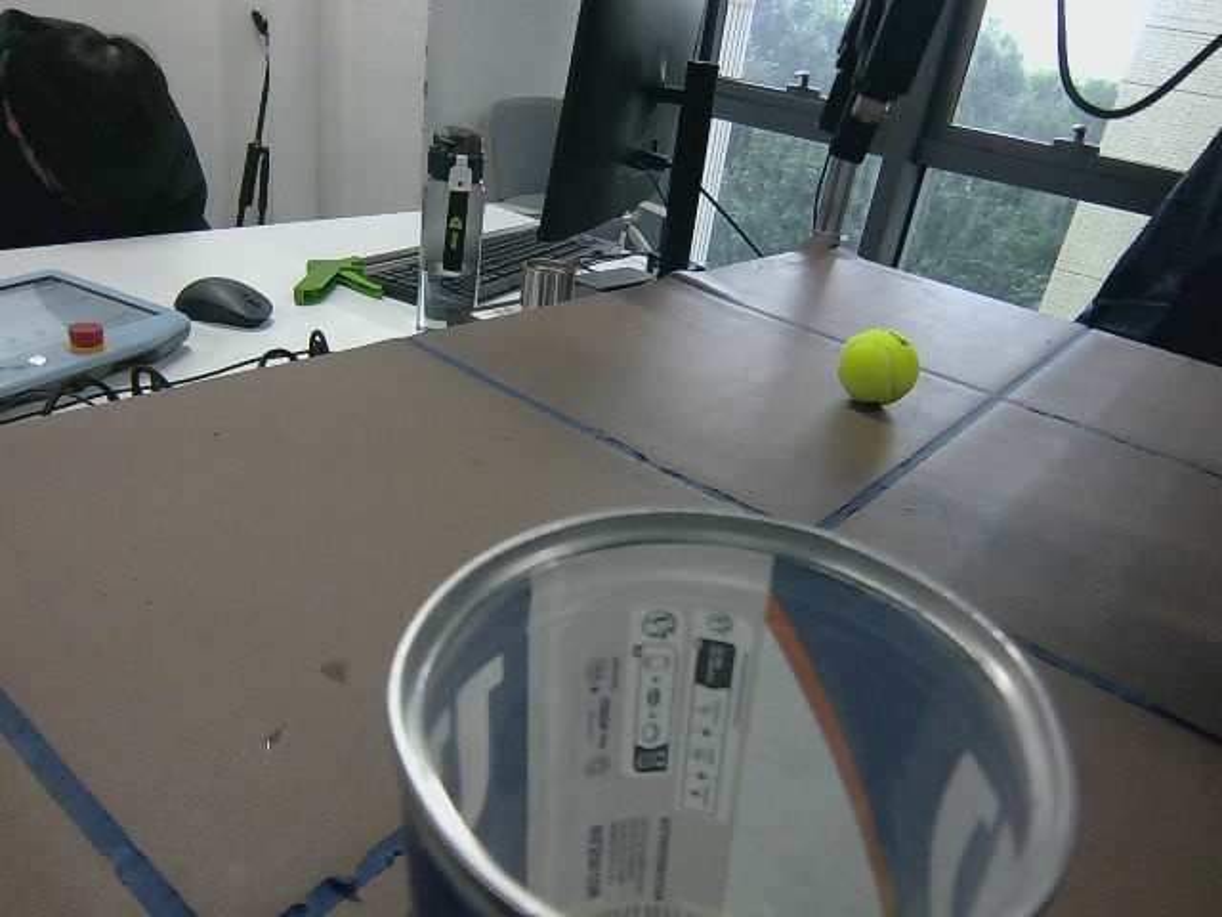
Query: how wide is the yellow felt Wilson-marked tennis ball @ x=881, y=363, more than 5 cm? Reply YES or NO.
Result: YES
